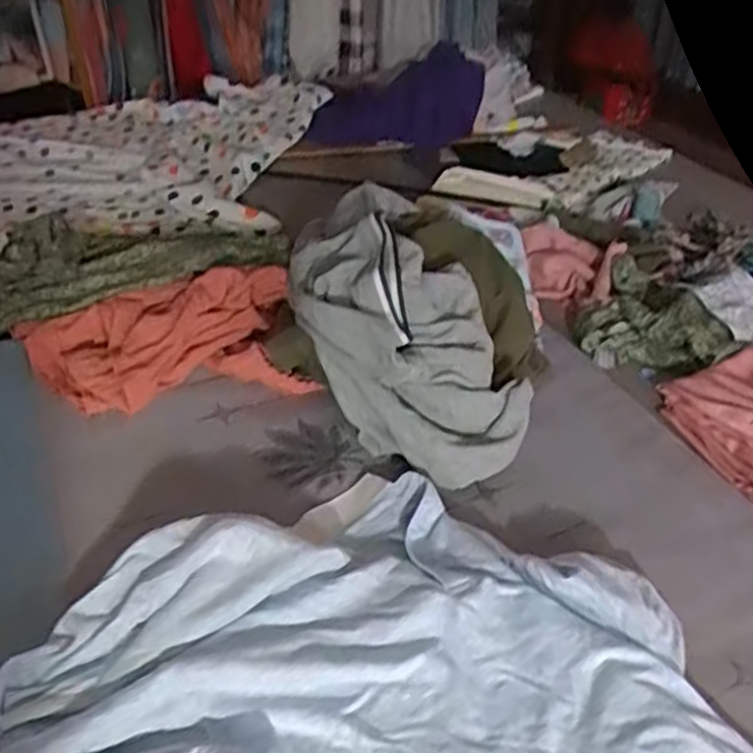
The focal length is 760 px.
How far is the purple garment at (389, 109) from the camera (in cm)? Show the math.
Edges: (313, 143), (481, 63)
True span ≈ 31.9 cm
Span in the image = sqrt((481 - 313)^2 + (143 - 63)^2) = 186 px
Depth = focal length * true span / span in the image = 760 * 31.9 / 186 = 130.3 cm
